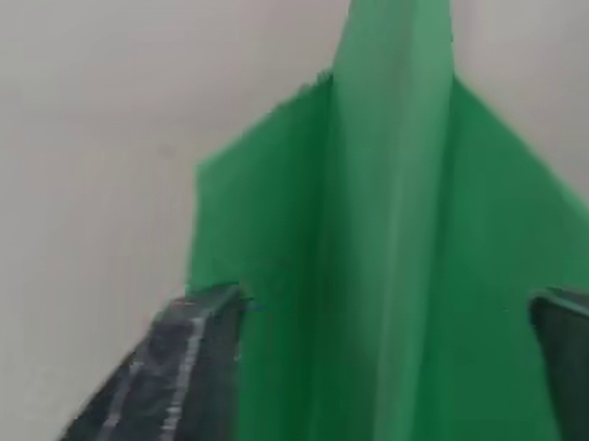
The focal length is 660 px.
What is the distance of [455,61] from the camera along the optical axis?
0.141 metres

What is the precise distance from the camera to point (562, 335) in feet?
0.291

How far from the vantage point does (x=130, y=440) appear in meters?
0.063

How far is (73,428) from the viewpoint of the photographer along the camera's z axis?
6.6 centimetres

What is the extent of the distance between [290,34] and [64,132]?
0.055 m

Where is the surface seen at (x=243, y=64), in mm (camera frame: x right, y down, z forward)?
(-11, -35, 149)

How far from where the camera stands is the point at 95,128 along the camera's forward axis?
0.496 feet

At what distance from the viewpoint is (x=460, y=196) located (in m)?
0.129

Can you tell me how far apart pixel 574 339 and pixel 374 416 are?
0.036 meters

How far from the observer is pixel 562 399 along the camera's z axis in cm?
8.8

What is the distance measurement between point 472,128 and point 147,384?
0.093 meters

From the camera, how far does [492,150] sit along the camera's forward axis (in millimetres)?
134

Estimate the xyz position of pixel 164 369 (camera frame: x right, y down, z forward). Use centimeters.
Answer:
(-1.4, 1.6, 7.1)

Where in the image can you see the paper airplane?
(399, 332)
